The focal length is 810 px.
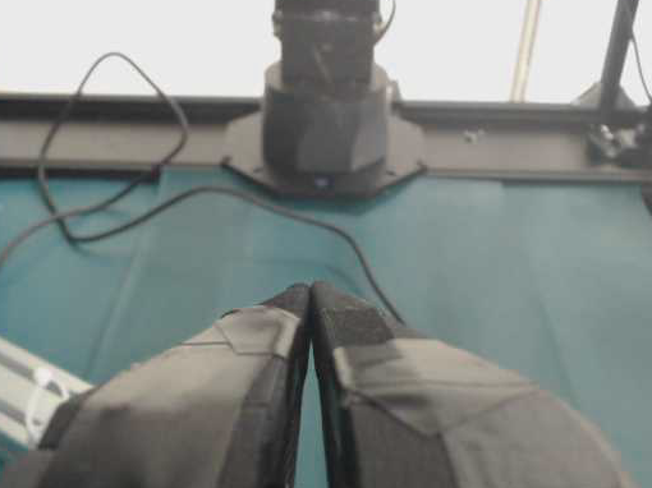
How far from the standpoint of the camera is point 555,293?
0.65 meters

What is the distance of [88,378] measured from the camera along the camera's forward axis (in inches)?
21.73

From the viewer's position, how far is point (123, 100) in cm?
93.4

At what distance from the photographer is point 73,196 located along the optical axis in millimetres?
773

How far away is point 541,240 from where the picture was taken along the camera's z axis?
71.8 centimetres

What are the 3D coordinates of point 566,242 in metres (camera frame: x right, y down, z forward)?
(0.211, -0.002, 0.717)

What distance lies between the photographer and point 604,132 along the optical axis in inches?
35.82

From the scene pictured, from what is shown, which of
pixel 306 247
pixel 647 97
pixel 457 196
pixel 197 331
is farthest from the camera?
pixel 647 97

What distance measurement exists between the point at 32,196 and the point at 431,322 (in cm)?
40.5

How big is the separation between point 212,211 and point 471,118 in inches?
13.83

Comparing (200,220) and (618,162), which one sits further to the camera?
(618,162)

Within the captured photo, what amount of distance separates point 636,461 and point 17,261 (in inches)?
19.48

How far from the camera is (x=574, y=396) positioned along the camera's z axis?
54.7 centimetres

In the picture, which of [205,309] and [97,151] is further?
[97,151]

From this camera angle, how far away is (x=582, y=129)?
0.92m

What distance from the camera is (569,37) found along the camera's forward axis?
58.69 inches

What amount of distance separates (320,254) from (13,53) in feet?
3.51

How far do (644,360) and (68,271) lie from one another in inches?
17.65

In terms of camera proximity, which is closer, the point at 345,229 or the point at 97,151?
the point at 345,229

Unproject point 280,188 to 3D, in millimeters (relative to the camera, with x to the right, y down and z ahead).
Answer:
(-42, -52, 759)

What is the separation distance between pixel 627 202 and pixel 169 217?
1.417 ft

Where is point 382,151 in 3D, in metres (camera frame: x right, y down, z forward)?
(0.055, -0.090, 0.799)

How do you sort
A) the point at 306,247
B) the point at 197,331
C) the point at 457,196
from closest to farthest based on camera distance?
the point at 197,331 → the point at 306,247 → the point at 457,196
